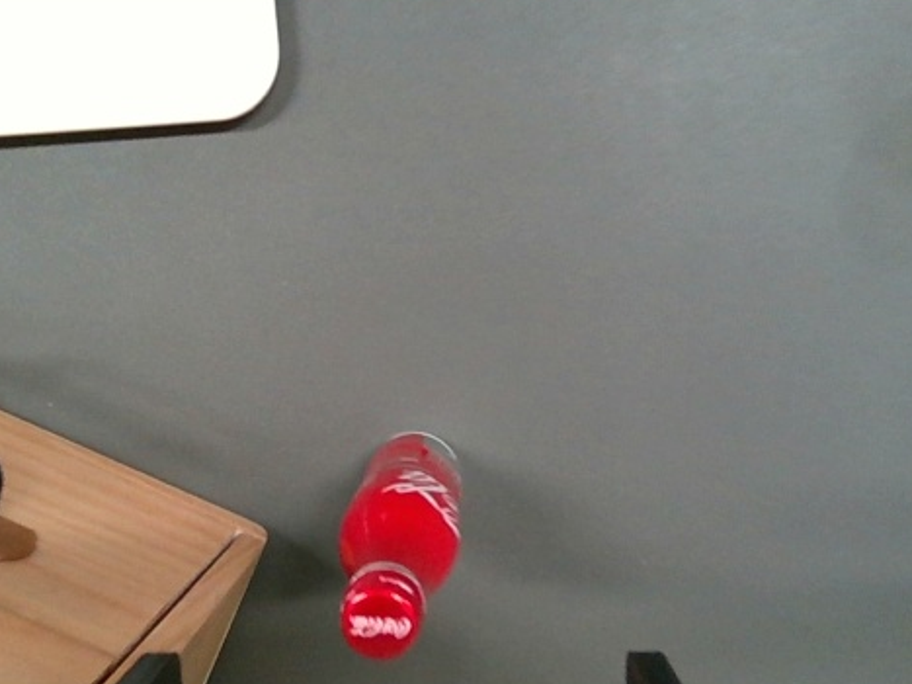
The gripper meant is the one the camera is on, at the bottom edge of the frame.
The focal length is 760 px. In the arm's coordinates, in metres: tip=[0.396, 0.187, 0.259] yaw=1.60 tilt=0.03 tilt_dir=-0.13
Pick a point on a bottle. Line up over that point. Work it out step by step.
Bottle: at (401, 524)
Where the gripper would land: (429, 427)
Offset right in the picture ≈ -0.009 m
Offset up in the picture ≈ -0.018 m
Picture right, in the arm's axes = (cos(yaw), sin(yaw)) = (cos(1.60), sin(1.60)) = (-0.029, 1.000)
Picture up, in the arm's axes = (-sin(yaw), cos(yaw)) = (-1.000, -0.029)
Move = offset right × picture right + offset up × picture up = -0.009 × (-0.029, 1.000) + (-0.018) × (-1.000, -0.029) = (0.018, -0.008) m
Goal = tip + move = (0.396, 0.187) + (0.018, -0.008) = (0.414, 0.179) m
Length of the move = √(0.018² + (-0.008)²) = 0.01970 m
Lined up to begin with (within 0.02 m)? 0.01970 < 0.02, so yes
